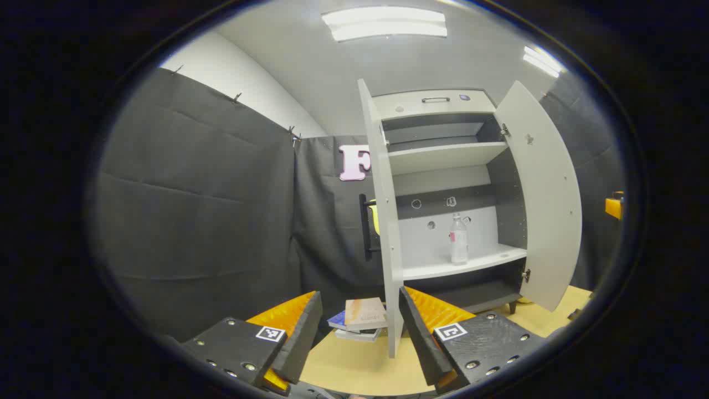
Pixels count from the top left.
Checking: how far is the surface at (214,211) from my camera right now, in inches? 24.3 inches
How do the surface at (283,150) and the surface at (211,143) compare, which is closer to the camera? the surface at (211,143)
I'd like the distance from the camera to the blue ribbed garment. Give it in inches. no blue ribbed garment in this image
